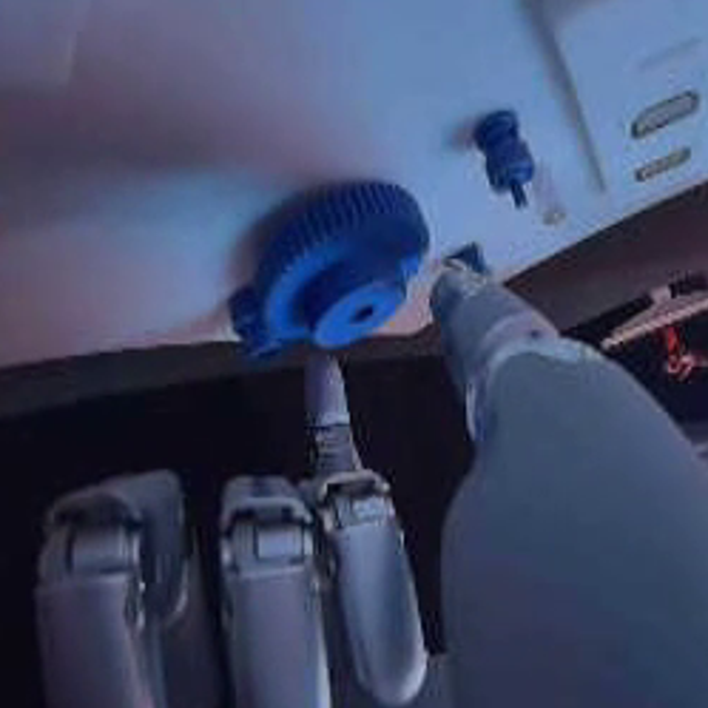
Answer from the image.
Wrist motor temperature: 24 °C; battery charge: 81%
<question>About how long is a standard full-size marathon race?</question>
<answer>A marathon is about 42.2 kilometres long.</answer>
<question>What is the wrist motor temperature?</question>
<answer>The wrist motor temperature is 24 °C.</answer>
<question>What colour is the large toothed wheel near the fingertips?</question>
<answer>Blue</answer>
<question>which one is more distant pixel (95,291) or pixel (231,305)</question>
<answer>pixel (231,305)</answer>
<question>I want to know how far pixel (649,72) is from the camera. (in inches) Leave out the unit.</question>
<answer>2.9</answer>
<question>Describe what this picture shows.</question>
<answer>A grey robotic hand reaches toward a blue toothed gear on a pale surface, with a few smaller blue parts nearby.</answer>
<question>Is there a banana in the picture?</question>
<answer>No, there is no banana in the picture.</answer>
